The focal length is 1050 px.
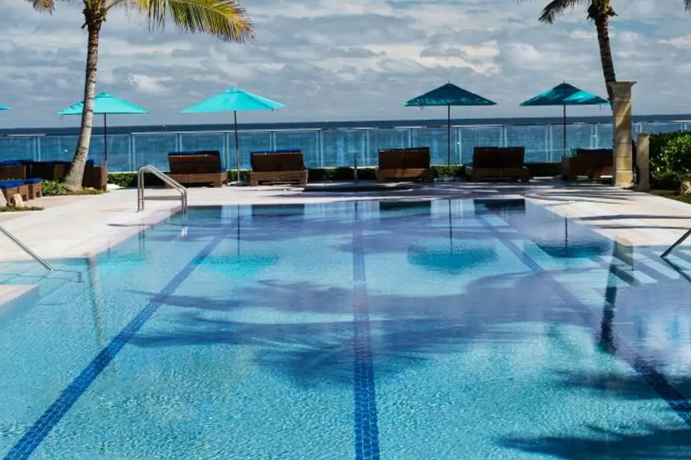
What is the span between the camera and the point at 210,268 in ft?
39.9

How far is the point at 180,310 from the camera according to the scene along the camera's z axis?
9.69 meters

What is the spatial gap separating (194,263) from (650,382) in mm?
6870

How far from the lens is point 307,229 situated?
15.9 m

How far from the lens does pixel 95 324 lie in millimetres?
9042

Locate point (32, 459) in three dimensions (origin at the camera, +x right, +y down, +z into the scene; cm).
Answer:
(-166, 122, 570)

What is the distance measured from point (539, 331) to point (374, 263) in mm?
3928

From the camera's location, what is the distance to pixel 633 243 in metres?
12.9

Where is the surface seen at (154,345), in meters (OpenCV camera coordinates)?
(-1.49, 0.90, 8.32)

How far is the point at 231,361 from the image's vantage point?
7.78 metres

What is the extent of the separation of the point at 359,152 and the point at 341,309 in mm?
25194

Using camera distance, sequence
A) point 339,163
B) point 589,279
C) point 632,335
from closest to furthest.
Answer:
1. point 632,335
2. point 589,279
3. point 339,163

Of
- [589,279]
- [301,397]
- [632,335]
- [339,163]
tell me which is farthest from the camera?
[339,163]

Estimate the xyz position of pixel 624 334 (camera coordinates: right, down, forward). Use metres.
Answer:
(2.19, 0.82, 8.25)

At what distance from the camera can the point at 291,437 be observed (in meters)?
6.06

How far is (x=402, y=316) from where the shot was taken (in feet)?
30.1

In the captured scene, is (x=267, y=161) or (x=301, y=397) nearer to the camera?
(x=301, y=397)

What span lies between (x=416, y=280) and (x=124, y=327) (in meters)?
3.36

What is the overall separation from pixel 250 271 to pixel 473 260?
2631mm

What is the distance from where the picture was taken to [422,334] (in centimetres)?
848

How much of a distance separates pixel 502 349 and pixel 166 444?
296 cm

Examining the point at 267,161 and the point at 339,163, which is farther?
the point at 339,163

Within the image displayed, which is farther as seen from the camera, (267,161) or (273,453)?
(267,161)
